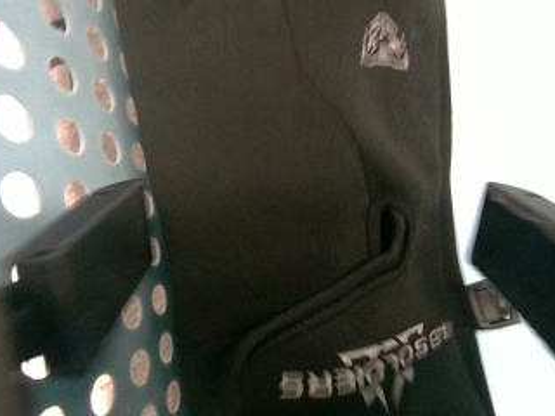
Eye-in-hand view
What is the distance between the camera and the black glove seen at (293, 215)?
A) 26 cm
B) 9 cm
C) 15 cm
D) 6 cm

B

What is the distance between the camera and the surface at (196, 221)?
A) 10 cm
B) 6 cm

A

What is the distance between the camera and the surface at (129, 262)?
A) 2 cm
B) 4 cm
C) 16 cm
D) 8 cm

D

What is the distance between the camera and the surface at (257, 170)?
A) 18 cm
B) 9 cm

B

